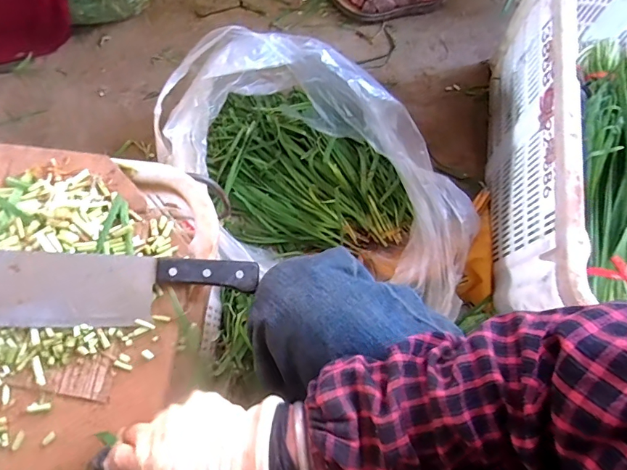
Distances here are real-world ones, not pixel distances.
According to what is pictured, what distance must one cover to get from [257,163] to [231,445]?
597 millimetres

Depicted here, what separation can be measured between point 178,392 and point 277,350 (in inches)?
4.78

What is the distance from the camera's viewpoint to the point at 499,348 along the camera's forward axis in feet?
1.03

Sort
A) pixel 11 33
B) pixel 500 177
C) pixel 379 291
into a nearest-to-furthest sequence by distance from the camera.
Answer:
pixel 379 291
pixel 500 177
pixel 11 33

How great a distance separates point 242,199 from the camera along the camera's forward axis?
0.82 metres

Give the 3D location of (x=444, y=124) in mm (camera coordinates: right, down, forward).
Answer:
(276, -233, 891)

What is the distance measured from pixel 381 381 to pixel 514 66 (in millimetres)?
657

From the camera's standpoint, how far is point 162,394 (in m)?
0.40

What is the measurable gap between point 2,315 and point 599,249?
2.547ft

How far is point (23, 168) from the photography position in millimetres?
455

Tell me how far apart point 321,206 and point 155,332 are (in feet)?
1.47

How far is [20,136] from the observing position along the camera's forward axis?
0.88 meters

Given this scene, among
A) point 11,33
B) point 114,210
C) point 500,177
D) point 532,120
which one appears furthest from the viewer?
point 11,33

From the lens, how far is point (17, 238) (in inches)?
16.06

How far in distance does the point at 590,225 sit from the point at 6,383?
30.42 inches

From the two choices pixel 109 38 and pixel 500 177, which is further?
pixel 109 38

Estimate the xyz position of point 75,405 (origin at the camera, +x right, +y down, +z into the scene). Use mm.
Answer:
(-219, 157, 389)

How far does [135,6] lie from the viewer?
0.92 meters

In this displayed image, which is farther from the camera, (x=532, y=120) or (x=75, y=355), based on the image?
(x=532, y=120)

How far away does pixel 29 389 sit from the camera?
15.38 inches

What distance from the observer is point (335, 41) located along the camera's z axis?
960mm

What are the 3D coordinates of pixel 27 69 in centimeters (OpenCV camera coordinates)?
(-61.8, -35.8, 91.6)

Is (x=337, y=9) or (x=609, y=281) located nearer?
(x=609, y=281)
